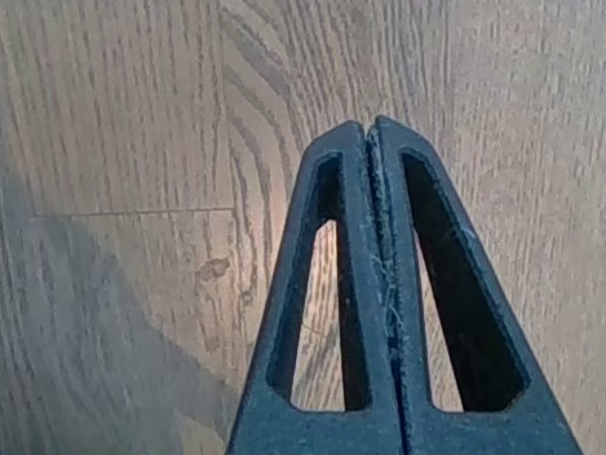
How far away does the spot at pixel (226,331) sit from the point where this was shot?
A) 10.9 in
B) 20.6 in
B
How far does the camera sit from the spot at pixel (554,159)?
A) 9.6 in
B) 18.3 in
B
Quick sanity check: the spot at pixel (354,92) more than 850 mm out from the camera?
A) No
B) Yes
A
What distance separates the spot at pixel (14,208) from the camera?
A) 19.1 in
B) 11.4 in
A
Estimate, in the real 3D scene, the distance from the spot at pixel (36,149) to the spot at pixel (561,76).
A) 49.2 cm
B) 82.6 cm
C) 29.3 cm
C
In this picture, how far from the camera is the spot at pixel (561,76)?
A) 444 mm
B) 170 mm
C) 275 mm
A
